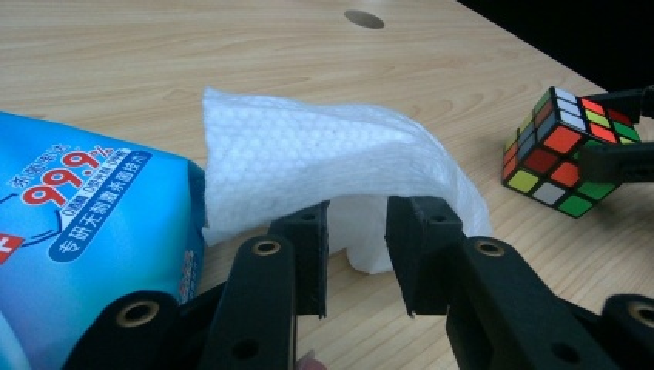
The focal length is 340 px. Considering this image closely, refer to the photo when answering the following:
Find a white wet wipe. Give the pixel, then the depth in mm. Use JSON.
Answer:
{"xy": [332, 162], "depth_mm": 95}

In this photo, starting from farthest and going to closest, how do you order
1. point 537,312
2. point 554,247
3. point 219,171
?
point 554,247 → point 219,171 → point 537,312

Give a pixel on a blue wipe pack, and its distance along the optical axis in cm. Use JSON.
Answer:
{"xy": [70, 224], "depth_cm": 7.9}

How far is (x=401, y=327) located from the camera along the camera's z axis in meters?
0.149

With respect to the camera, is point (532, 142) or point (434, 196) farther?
point (532, 142)

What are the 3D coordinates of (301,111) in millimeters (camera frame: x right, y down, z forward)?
(-8, -22, 100)

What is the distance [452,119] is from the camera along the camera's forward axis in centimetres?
28.4

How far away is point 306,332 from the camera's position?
13.9 centimetres

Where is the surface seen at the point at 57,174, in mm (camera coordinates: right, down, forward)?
(-71, -3, 87)

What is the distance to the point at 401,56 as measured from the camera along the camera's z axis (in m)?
0.349

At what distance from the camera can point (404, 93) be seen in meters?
0.296

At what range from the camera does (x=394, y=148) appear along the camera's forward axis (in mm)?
102

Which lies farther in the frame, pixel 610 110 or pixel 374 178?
pixel 610 110

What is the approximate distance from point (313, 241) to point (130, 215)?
50 mm

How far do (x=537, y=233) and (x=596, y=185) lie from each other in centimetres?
4.7

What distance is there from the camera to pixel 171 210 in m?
0.097

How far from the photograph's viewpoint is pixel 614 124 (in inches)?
8.35

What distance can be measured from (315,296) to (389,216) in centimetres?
3.4
